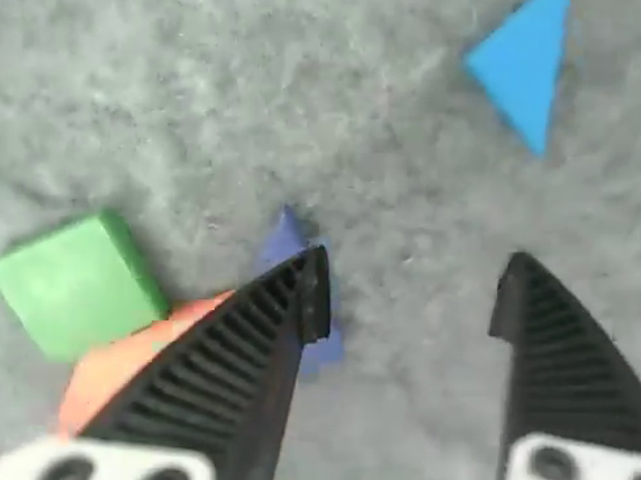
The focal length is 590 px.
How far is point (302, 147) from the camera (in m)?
0.172
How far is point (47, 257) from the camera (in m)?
0.164
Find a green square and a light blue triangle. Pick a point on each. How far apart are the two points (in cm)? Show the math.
Green square: pixel (73, 285), depth ≈ 16.6 cm
Light blue triangle: pixel (526, 69), depth ≈ 16.0 cm
Offset across the image ≈ 13.8 cm
Depth offset = 16.6 - 16.0 = 0.6 cm
Total distance = sqrt(offset across the image^2 + depth offset^2) = sqrt(13.8^2 + 0.6^2) = 13.8 cm
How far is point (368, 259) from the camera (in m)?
0.182
